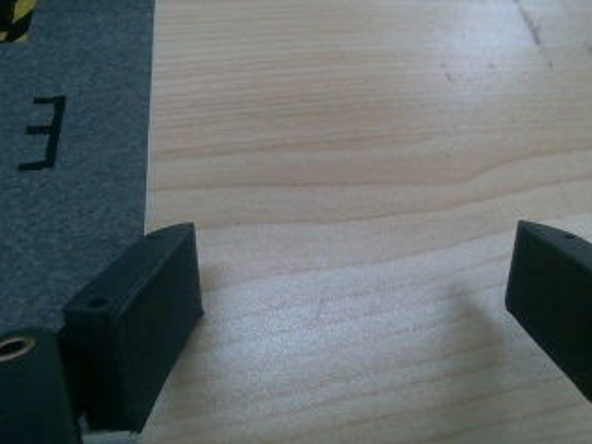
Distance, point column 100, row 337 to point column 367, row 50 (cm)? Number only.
13.5
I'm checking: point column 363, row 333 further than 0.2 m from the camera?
no
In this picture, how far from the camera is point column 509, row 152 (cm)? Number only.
13.2
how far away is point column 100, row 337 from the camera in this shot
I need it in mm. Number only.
62
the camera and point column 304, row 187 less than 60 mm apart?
no
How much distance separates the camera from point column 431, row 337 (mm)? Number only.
104
